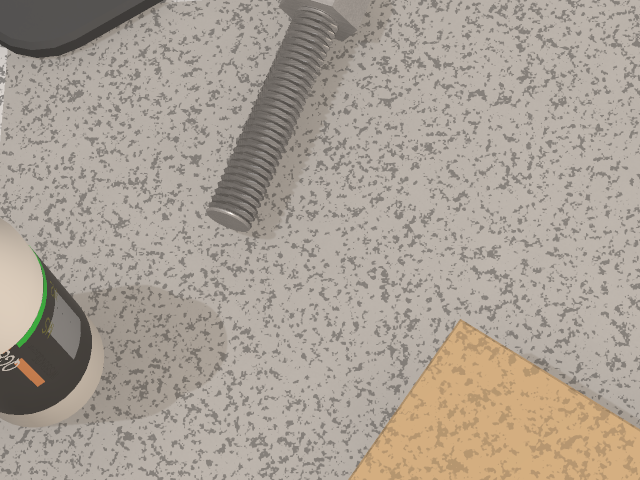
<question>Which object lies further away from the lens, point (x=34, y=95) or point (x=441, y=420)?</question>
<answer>point (x=34, y=95)</answer>
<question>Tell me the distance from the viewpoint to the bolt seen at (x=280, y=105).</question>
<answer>23.7 inches</answer>
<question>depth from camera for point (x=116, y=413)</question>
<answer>23.4 inches</answer>
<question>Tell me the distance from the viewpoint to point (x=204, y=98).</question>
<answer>24.8 inches</answer>
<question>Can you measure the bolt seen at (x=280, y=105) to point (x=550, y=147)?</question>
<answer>3.5 inches</answer>
